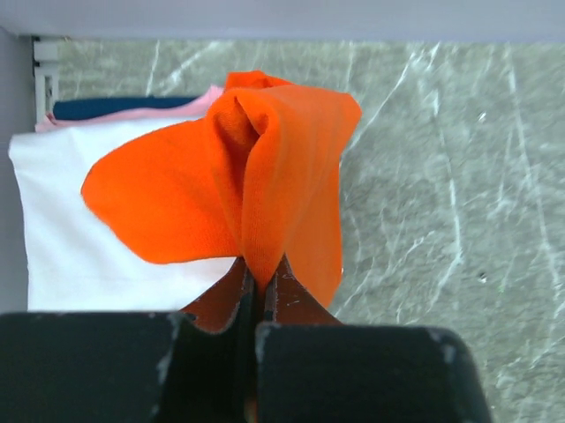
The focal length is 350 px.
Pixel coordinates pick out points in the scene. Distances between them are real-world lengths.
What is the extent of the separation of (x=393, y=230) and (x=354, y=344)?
40.2 centimetres

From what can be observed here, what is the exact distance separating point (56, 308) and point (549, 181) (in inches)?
21.91

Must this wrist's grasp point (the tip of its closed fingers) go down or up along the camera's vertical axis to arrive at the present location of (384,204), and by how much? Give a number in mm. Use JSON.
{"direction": "up", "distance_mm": 28}

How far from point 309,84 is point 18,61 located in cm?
33.8

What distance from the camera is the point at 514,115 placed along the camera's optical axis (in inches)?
16.45

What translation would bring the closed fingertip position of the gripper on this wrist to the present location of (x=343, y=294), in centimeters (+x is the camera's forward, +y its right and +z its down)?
(26.2, 8.1, 7.9)

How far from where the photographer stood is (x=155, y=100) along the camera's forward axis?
1.269 feet

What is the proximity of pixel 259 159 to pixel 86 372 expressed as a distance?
100mm

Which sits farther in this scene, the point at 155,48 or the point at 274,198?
the point at 155,48

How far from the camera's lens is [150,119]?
0.328 metres

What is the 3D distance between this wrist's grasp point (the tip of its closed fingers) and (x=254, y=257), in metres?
0.022

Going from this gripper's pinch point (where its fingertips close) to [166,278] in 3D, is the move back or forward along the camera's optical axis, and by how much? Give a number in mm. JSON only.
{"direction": "forward", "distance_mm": 168}

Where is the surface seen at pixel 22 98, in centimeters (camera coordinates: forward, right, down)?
(40.0, -30.3, -13.5)

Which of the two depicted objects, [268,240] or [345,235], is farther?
[345,235]

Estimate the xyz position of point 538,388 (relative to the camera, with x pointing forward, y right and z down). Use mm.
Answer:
(425, 320, 217)

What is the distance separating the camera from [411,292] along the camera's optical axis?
41.5 cm

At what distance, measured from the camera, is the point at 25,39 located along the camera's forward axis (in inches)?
15.87

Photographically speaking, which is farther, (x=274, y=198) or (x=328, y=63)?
(x=328, y=63)

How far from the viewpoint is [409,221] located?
1.358ft

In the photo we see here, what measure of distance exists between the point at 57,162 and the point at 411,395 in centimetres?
36.5

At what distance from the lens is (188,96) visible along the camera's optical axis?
1.308ft

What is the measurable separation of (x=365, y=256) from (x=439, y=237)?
0.304ft

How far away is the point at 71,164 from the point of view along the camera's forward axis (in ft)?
1.043

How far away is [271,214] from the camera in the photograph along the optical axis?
0.416 feet

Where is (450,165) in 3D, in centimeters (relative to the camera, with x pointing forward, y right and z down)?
(41.5, 20.5, -5.9)
